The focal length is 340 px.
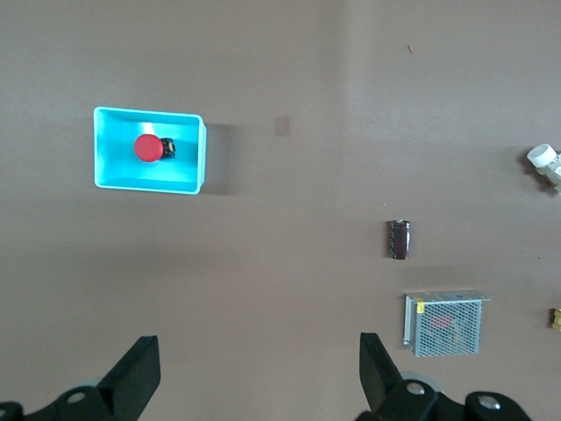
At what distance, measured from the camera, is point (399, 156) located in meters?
0.550

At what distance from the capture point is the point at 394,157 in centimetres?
55.0

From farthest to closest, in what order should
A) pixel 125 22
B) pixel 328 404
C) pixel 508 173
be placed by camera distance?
pixel 328 404
pixel 508 173
pixel 125 22

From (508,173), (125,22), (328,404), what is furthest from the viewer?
(328,404)

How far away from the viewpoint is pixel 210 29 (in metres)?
0.505

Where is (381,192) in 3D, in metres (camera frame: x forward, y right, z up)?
(0.559, 0.162, 0.036)

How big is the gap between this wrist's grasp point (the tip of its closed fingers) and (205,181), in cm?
41.5

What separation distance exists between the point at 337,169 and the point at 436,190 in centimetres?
17.1

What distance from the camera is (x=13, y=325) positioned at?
0.578 meters

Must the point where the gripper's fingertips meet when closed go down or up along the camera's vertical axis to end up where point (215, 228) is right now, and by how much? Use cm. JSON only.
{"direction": "up", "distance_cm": 3.9}

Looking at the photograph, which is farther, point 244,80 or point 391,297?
point 391,297

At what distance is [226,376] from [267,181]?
36.0cm

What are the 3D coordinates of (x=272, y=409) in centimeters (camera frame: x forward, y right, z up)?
(62.5, -2.1, -36.1)

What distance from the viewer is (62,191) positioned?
0.541 meters

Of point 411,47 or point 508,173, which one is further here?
point 508,173

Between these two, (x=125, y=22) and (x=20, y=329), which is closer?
(x=125, y=22)

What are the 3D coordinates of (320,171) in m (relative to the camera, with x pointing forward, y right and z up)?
(0.550, 0.060, 0.069)

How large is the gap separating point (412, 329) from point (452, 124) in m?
0.347

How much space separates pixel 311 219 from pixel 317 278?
0.103 m

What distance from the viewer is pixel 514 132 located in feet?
1.804

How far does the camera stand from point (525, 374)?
631mm

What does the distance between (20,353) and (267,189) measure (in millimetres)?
518

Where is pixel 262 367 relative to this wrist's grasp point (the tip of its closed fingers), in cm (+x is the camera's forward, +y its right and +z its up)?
(44.4, -2.7, -21.2)

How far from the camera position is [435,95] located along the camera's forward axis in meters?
0.534

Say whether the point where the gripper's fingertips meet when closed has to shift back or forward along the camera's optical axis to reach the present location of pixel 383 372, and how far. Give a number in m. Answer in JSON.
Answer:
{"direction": "back", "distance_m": 0.048}

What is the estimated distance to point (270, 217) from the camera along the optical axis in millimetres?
560

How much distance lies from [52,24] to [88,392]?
58.6 cm
